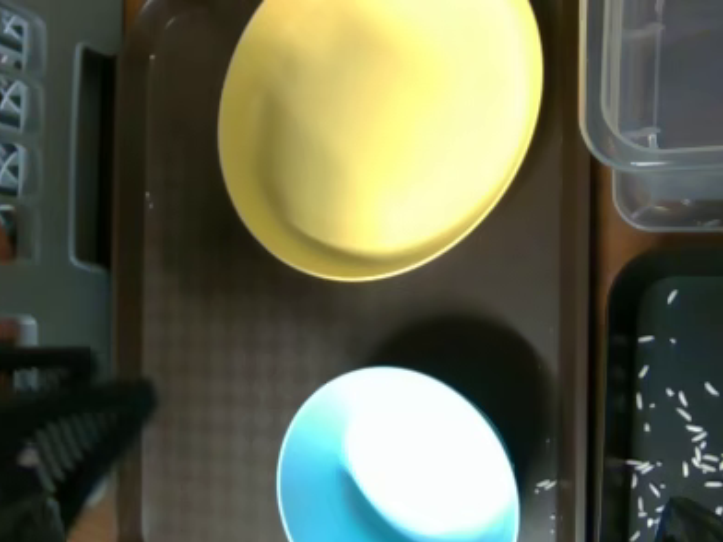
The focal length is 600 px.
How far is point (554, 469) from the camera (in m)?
0.285
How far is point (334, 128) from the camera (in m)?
0.340
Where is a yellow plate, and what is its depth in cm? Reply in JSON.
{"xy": [382, 94], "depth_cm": 32.6}
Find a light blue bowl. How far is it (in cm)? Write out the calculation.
Position in the image: (399, 498)
Edge pixels: (279, 498), (517, 498)
Apparent size = 517 - 279 = 238 px
True size ≈ 11.7 cm
Distance from the camera = focal length · true size / apparent size = 600 · 11.7 / 238 = 29.5 cm
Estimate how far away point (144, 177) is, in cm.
40.9
